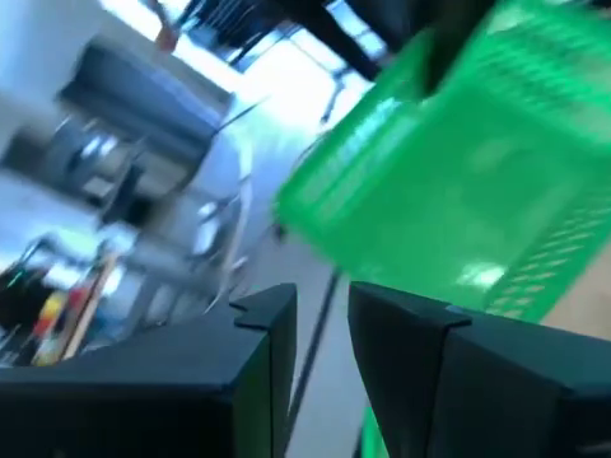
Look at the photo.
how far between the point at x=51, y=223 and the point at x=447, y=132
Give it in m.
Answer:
It comes to 3.26 m.
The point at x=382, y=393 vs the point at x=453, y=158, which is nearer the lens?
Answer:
I'd say the point at x=382, y=393.
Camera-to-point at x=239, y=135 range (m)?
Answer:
I'd estimate 3.21 m.
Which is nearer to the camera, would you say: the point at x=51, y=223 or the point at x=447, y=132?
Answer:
The closer one is the point at x=447, y=132.
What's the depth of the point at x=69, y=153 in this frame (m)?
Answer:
Maybe 2.88 m.
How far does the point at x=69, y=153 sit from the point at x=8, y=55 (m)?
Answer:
Looks like 0.74 m.
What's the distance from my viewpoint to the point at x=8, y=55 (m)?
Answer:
Approximately 2.68 m.
